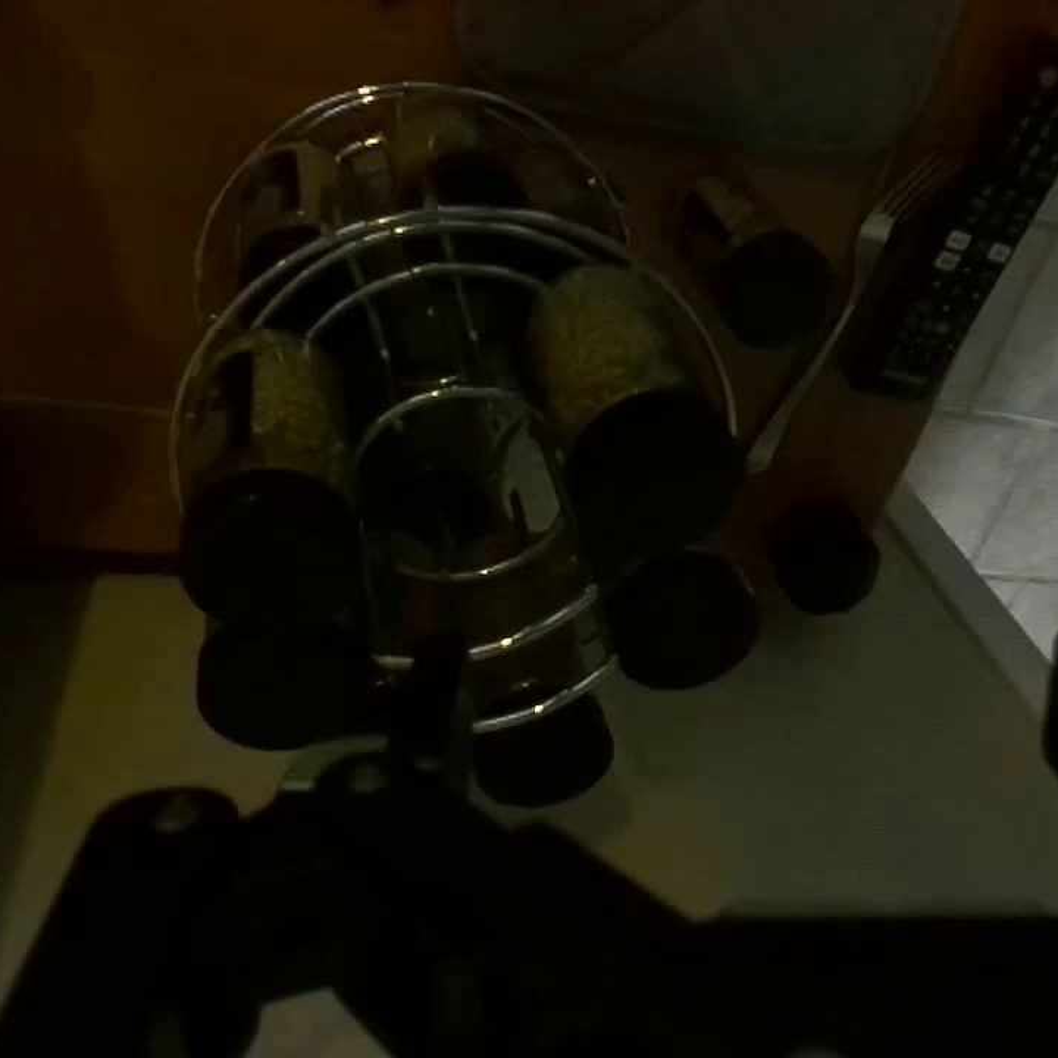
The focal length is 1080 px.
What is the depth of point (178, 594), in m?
0.55
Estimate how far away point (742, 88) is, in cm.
44.2
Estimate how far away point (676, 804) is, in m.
0.51
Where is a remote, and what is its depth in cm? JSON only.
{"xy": [949, 259], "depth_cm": 49.2}
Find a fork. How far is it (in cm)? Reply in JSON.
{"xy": [904, 196], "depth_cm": 48.7}
